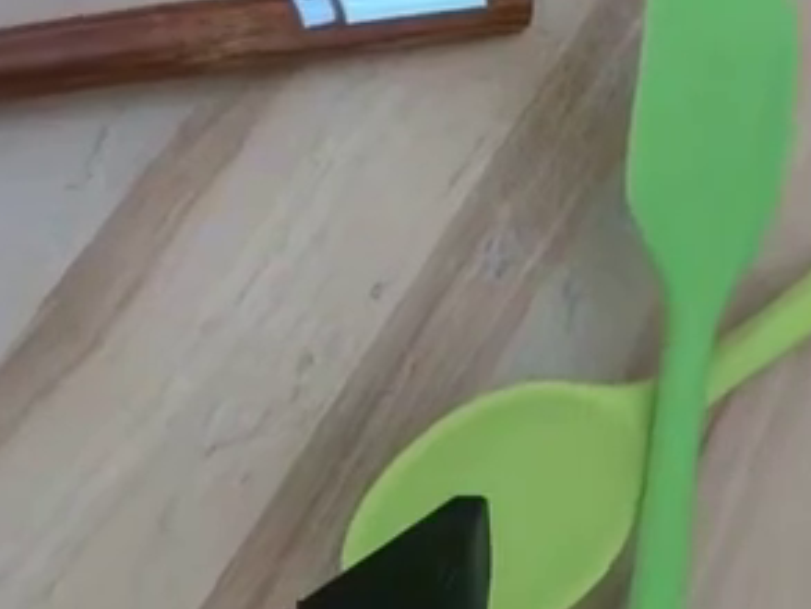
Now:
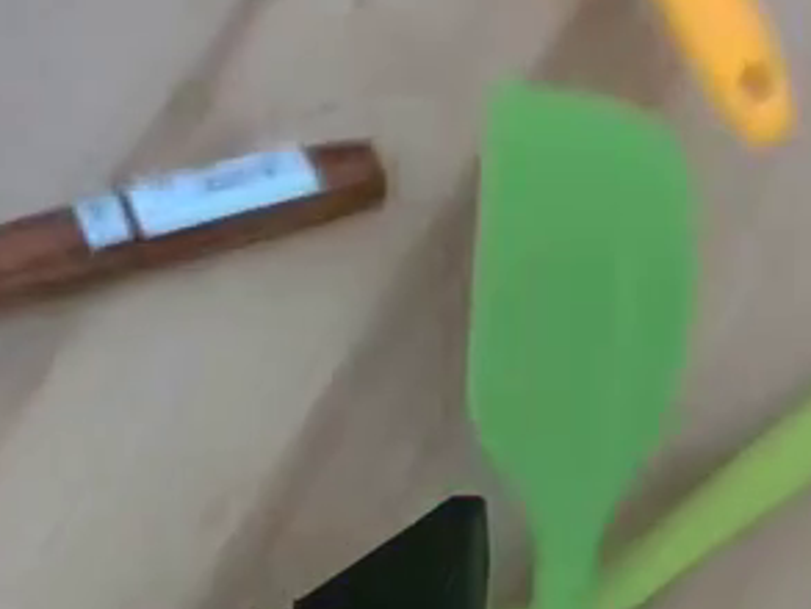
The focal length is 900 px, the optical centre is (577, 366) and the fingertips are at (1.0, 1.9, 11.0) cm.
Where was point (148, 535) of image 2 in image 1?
[327, 300]
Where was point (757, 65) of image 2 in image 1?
out of view
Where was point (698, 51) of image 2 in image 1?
out of view
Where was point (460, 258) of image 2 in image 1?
[586, 88]
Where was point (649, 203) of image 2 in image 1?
[773, 32]
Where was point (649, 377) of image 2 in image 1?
[767, 178]
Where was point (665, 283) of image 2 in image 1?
[782, 101]
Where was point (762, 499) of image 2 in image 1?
out of view
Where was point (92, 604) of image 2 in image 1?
[279, 357]
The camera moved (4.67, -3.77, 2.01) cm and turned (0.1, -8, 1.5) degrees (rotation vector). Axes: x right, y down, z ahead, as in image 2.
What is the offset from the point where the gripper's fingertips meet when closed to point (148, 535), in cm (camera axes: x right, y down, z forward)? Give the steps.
Match in image 1: (327, 300)
Lens distortion: small
Corrected for the turn = (327, 300) rotated by (-0.1, 8, -1.5) degrees = (457, 308)
Disparity in x = 457 - 148 = 309 px
Pixels from centre = 457 - 577 = -120 px
Depth = (focal length × move right - pixels from centre × move ahead) / disparity = (900 × 4.67 - (-120) × 2.01) / 309 = (4203 - (-241.2)) / 309 = 4444.2 / 309 = 14.4 cm
Right of the camera = (x - centre x) × depth / focal length = (148 - 577) × 14.4 / 900 = -6.9 cm
Down from the camera = (y - centre y) × depth / focal length = (535 - 366) × 14.4 / 900 = 2.7 cm
From the fingertips = (right, down, depth) - fingertips = (-6.9, 2.7, 14.4) - (1.0, 1.9, 11.0) = (-7.9, 0.8, 3.4) cm
Is that point where the fingertips would close? no
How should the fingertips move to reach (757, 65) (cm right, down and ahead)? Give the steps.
Match in image 1: out of view, so can't triangulate
Estimated depth ≈ 15.5 cm
Right of the camera = (x - centre x) × depth / focal length = (757 - 577) × 15.5 / 900 = 3.1 cm
Down from the camera = (y - centre y) × depth / focal length = (65 - 366) × 15.5 / 900 = -5.2 cm
From the fingertips = (right, down, depth) - fingertips = (3.1, -5.2, 15.5) - (1.0, 1.9, 11.0) = (2.1, -7.1, 4.5) cm
Is that point where the fingertips would close? no
